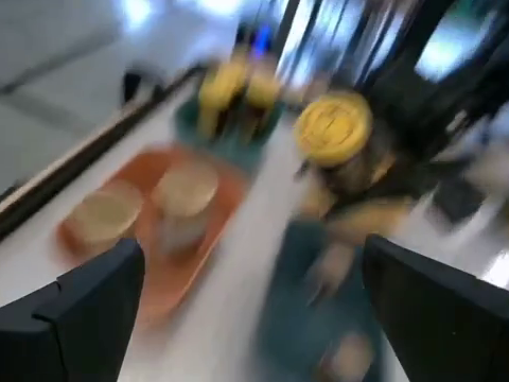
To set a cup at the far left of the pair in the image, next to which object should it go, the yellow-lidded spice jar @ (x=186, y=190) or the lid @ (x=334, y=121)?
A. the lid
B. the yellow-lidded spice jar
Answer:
B
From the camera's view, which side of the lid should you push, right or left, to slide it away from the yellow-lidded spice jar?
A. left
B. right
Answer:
A
